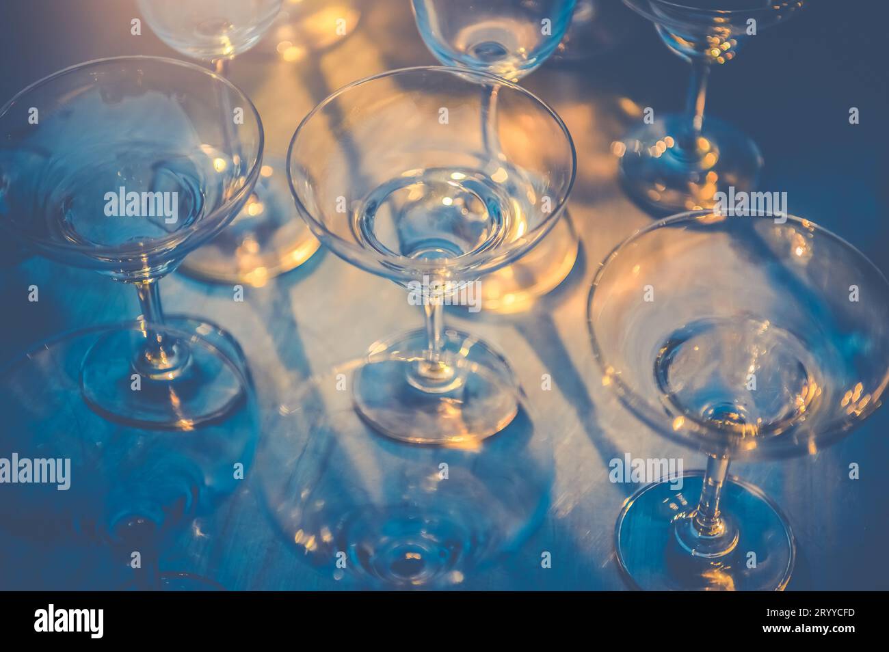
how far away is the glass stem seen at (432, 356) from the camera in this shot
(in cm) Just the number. 64.8
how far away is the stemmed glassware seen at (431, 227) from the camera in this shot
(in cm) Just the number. 63.6
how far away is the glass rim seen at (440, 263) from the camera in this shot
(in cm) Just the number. 56.8
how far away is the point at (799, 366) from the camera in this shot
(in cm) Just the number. 57.8
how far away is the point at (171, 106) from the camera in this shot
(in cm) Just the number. 62.8
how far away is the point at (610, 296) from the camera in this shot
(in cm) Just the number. 56.0
